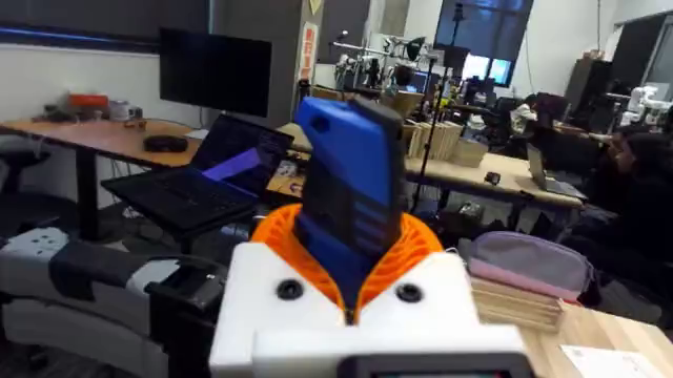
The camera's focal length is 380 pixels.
- distance from the surface at (307,65) to the surface at (541,103) (metres): 4.01
- distance from the surface at (87,40) to the surface at (508,37) (metres): 5.97
- distance from the surface at (138,244) to the surface at (252,42) (metres): 1.31
- depth offset the surface at (138,244) relative to the surface at (133,311) (metres): 1.80
- camera depth of the surface at (307,65) (metres): 3.23
- less depth (the surface at (508,37) vs the surface at (252,42)): surface at (252,42)
- the surface at (541,103) z-depth (metres): 5.62
- the surface at (87,40) depth value (metres): 1.91
